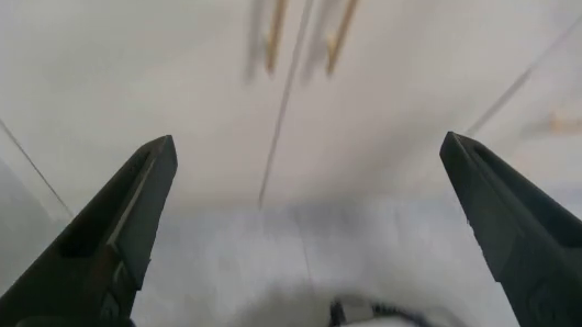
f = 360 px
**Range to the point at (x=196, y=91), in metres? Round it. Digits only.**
0.49

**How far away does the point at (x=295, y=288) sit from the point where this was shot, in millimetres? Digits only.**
875

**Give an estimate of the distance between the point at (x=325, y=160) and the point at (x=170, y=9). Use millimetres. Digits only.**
416

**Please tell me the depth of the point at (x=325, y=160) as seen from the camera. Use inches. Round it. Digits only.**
28

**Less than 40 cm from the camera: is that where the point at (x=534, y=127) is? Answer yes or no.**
no

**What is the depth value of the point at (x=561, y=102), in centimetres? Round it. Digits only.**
74

